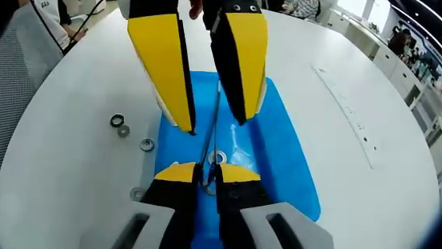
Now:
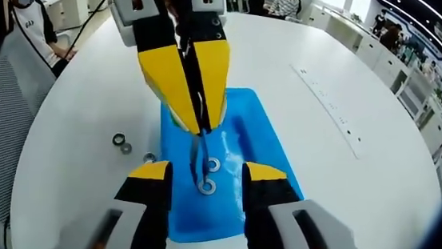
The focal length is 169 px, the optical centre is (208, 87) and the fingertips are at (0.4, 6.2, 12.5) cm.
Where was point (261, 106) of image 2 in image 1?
[280, 99]
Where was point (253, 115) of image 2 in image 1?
[269, 108]
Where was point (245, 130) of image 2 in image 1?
[258, 124]
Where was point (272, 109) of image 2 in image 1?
[291, 104]
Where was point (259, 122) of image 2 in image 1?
[275, 116]
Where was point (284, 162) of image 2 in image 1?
[300, 161]
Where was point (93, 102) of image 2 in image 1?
[97, 81]
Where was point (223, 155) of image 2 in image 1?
[230, 149]
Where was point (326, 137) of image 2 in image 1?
[343, 141]
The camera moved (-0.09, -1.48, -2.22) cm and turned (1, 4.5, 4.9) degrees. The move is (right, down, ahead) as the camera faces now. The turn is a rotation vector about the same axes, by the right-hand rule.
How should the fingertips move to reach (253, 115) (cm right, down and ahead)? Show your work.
Same point in image 1: (269, 108)
Lens distortion: small
Corrected for the turn = (269, 108) rotated by (-1, -4.5, -4.9) degrees = (256, 106)
Shift in y = 106 - 115 = -9 px, too small to triangulate
Estimated depth: about 21.4 cm
Right of the camera: about 5.9 cm
Down from the camera: about 3.7 cm
Offset = (right, down, depth) - fingertips = (5.9, 3.7, 21.4) - (0.4, 6.2, 12.5) = (5.5, -2.5, 8.9) cm
Would closing now pinch that exact spot? no
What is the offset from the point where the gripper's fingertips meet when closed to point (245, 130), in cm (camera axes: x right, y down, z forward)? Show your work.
Same point in image 1: (258, 124)
Lens distortion: small
Corrected for the turn = (258, 124) rotated by (-1, -4.5, -4.9) degrees = (247, 123)
Shift in y = 123 - 130 = -7 px, too small to triangulate
Estimated depth: about 22.6 cm
Right of the camera: about 5.2 cm
Down from the camera: about 6.0 cm
Offset = (right, down, depth) - fingertips = (5.2, 6.0, 22.6) - (0.4, 6.2, 12.5) = (4.8, -0.2, 10.1) cm
Would closing now pinch that exact spot? no
